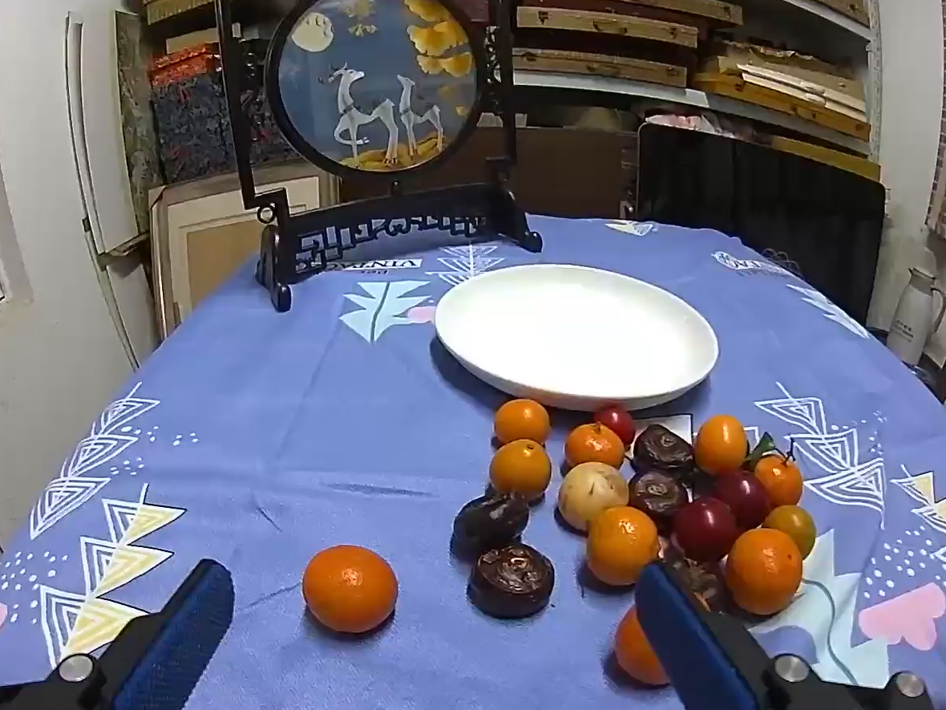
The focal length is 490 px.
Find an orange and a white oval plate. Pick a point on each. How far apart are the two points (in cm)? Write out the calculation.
Orange: pixel (349, 586), depth ≈ 21.3 cm
White oval plate: pixel (558, 335), depth ≈ 45.6 cm
Gap across the image ≈ 22.4 cm
Depth gap = 45.6 − 21.3 = 24.3 cm
Distance = √(gap across the image² + depth gap²) = √(22.4² + 24.3²) = 33.0 cm
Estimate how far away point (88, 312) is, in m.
1.19
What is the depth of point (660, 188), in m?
1.19
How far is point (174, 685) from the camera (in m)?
0.07
